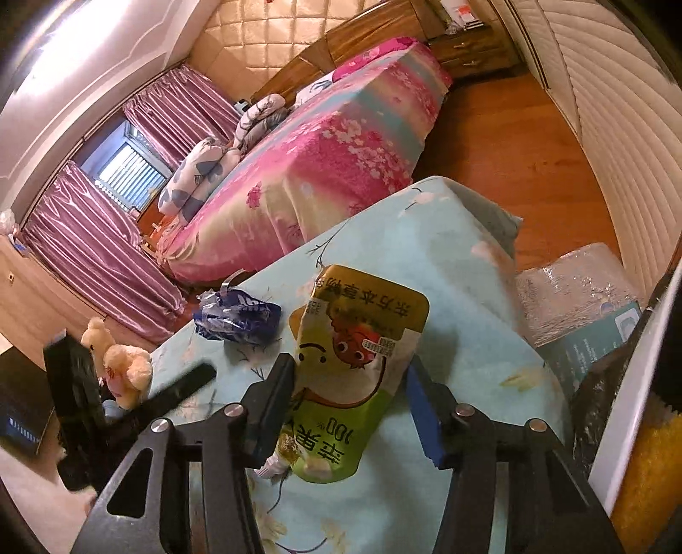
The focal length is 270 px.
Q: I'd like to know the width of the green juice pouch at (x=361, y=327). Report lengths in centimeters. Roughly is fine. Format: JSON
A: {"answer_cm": 5}
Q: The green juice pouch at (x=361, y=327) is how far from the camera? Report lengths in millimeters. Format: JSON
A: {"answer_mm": 111}
